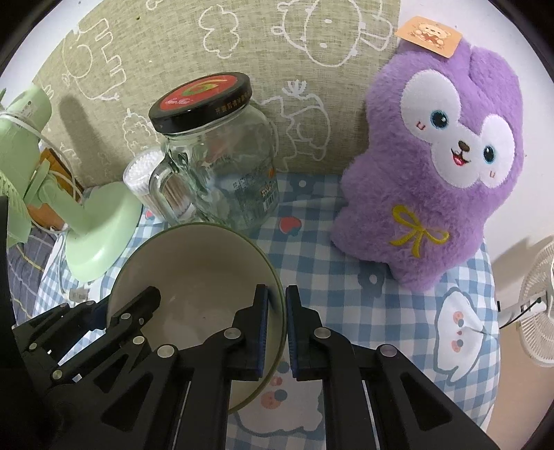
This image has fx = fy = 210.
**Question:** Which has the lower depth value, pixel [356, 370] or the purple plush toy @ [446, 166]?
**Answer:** pixel [356, 370]

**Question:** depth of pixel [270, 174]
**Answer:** ~171 mm

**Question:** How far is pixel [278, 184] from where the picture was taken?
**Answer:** ~235 mm

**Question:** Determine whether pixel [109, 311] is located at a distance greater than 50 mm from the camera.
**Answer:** yes

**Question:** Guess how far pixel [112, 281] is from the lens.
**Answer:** ~195 mm

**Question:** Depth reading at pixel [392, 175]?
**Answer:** ~115 mm

